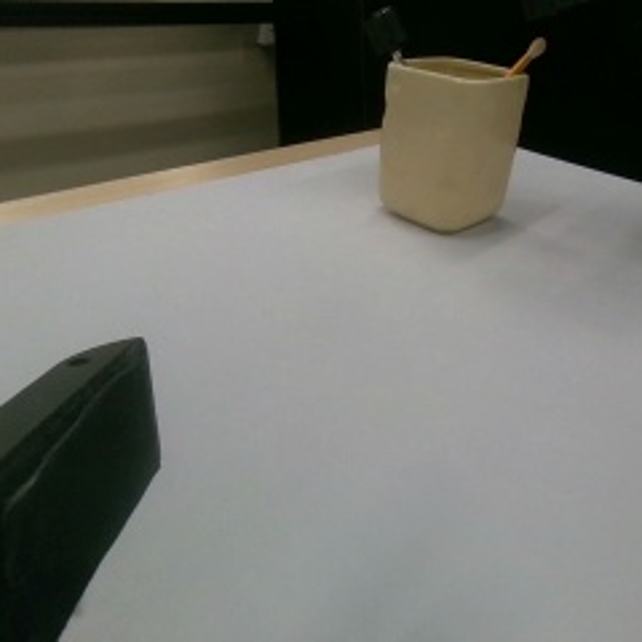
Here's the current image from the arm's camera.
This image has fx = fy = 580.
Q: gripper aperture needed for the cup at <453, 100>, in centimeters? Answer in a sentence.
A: To fit around the cup at <453, 100>, the fingers should spread 9.8 centimeters.
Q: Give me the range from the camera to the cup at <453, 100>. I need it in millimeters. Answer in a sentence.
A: The range from the camera to the cup at <453, 100> is 378 millimeters.
